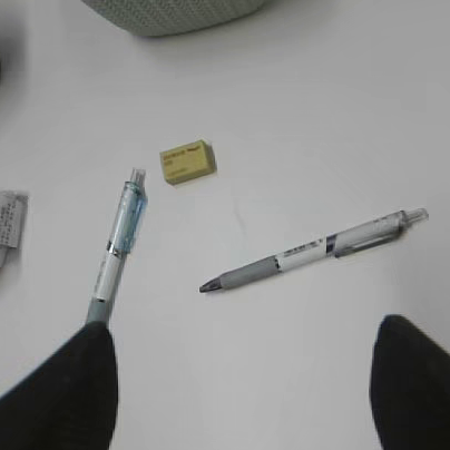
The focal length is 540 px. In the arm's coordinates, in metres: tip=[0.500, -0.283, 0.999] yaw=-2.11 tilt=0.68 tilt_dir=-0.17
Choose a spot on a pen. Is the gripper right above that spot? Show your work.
Pen: at (375, 233)
Going straight down, the gripper lands at: (339, 358)
Gap right in the picture ≈ 0.025 m
Gap up in the picture ≈ 0.073 m
Picture right, in the arm's axes = (cos(yaw), sin(yaw)) = (cos(-2.11), sin(-2.11)) = (-0.513, -0.858)
Picture up, in the arm's axes = (-sin(yaw), cos(yaw)) = (0.858, -0.513)
Move = gap right · picture right + gap up · picture up = 0.025 · (-0.513, -0.858) + 0.073 · (0.858, -0.513) = (0.050, -0.059) m
Target = tip + move = (0.500, -0.283) + (0.050, -0.059) = (0.550, -0.342) m
Length of the move = √(0.050² + (-0.059)²) = 0.077 m
Lined up (within 0.02 m)? 0.077 ≥ 0.02, so no
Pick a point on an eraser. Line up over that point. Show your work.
Eraser: at (187, 162)
Going straight down, the gripper lands at: (339, 358)
Gap right in the picture ≈ -0.093 m
Gap up in the picture ≈ 0.128 m
Picture right, in the arm's axes = (cos(yaw), sin(yaw)) = (cos(-2.11), sin(-2.11)) = (-0.513, -0.858)
Picture up, in the arm's axes = (-sin(yaw), cos(yaw)) = (0.858, -0.513)
Move = gap right · picture right + gap up · picture up = -0.093 · (-0.513, -0.858) + 0.128 · (0.858, -0.513) = (0.158, 0.014) m
Target = tip + move = (0.500, -0.283) + (0.158, 0.014) = (0.658, -0.269) m
Length of the move = √(0.158² + 0.014²) = 0.159 m
Lined up already (within 0.02 m)? 0.159 ≥ 0.02, so no
